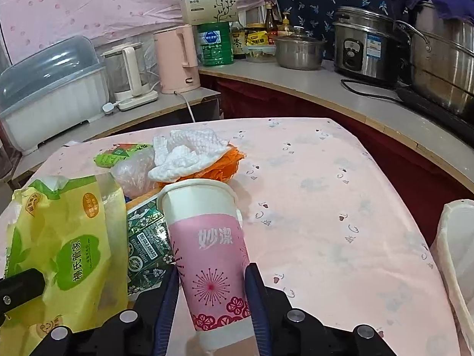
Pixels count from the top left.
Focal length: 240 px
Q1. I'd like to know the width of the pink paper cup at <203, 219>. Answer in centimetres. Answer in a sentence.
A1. Side to side, the width of the pink paper cup at <203, 219> is about 4 centimetres.

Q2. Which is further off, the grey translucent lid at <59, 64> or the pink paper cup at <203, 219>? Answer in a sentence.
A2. Of the pair the grey translucent lid at <59, 64> and the pink paper cup at <203, 219>, the one farther out is the grey translucent lid.

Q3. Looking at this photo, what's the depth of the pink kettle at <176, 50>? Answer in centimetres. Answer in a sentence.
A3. The pink kettle at <176, 50> lies at roughly 64 centimetres from the camera.

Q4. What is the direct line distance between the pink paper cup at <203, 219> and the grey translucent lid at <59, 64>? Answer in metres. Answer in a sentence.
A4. Measured in 3D, the distance from the pink paper cup at <203, 219> to the grey translucent lid at <59, 64> is 0.79 metres.

